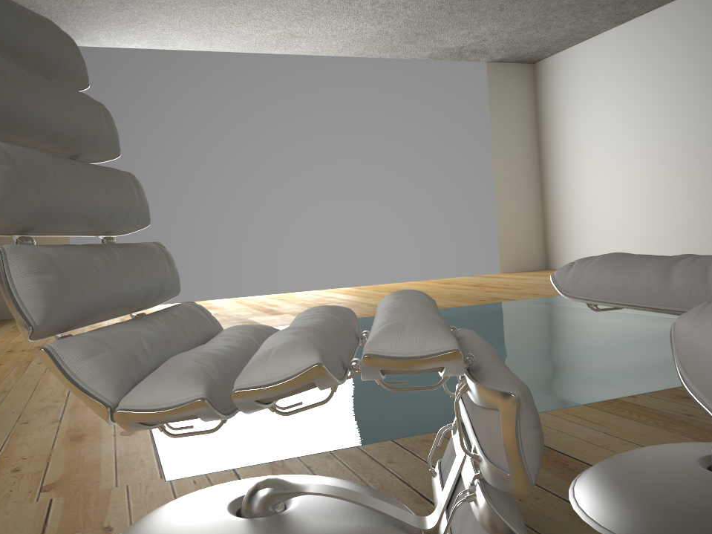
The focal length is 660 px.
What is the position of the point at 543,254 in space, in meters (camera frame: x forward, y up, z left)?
(7.85, 0.15, -2.23)

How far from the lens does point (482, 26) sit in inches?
244

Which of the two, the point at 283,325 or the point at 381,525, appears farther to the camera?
the point at 283,325

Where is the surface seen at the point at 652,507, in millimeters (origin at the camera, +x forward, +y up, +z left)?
(1064, -381, -469)

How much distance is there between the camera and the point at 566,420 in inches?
67.0

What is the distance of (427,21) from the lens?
19.5ft

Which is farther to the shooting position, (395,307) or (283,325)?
(283,325)

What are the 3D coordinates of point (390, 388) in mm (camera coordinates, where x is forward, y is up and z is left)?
(908, -166, -47)

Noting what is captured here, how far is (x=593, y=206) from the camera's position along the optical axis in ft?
23.1

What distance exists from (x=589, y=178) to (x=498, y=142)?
112 cm

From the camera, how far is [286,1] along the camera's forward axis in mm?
5207

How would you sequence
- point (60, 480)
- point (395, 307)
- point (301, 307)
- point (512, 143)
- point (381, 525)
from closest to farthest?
point (395, 307)
point (381, 525)
point (60, 480)
point (301, 307)
point (512, 143)

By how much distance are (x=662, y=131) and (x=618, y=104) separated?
0.65 metres

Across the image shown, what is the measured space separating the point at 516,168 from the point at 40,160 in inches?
284

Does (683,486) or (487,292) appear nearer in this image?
(683,486)

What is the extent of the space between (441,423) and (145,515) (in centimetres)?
79

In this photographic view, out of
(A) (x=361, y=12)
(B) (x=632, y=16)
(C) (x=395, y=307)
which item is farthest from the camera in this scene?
(B) (x=632, y=16)

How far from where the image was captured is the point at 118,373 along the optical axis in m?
0.86

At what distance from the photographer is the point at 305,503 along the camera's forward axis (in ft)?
3.64

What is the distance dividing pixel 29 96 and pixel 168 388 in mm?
524

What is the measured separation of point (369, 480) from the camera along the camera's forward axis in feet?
4.51

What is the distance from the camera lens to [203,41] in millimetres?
6076

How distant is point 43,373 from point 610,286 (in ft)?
8.38
